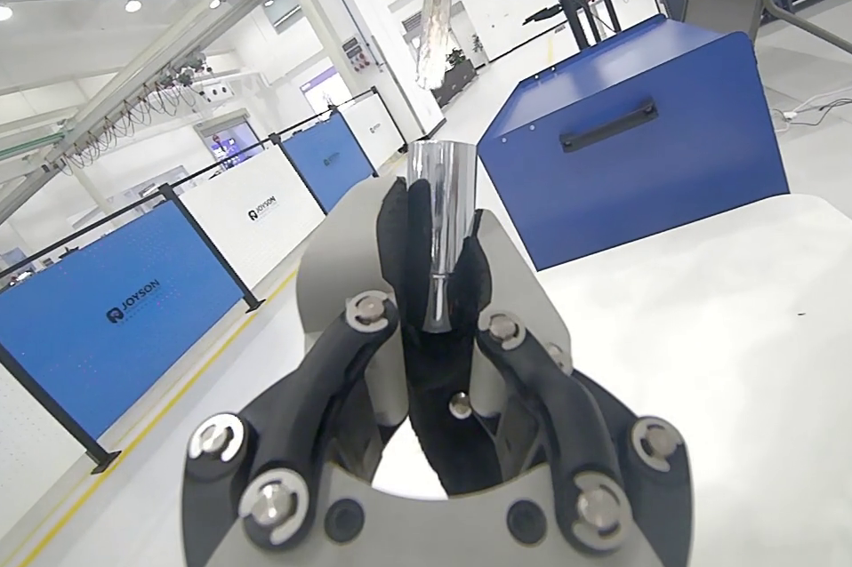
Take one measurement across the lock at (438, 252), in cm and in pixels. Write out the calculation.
Real size ~ 5.1 cm
Endpoints: (436, 332), (442, 140)
Apparent size = sqrt((442 - 436)**2 + (332 - 140)**2) = 192 px
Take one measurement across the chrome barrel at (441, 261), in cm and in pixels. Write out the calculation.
Real size ~ 5.1 cm
Endpoints: (441, 139), (441, 331)
Apparent size = 331 - 139 = 192 px
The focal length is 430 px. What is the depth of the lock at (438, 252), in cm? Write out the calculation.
Distance = focal length * real size / apparent size = 430 * 5.1 / 192 = 11.4 cm
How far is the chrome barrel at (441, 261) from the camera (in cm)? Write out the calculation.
Distance = focal length * real size / apparent size = 430 * 5.1 / 192 = 11.4 cm
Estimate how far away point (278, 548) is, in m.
0.054
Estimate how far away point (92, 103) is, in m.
5.336
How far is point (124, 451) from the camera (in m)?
2.326
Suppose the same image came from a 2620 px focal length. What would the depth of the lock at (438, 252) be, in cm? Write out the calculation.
Distance = focal length * real size / apparent size = 2620 * 5.1 / 192 = 69.6 cm
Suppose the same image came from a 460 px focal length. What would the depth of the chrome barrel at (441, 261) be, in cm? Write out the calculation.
Distance = focal length * real size / apparent size = 460 * 5.1 / 192 = 12.2 cm
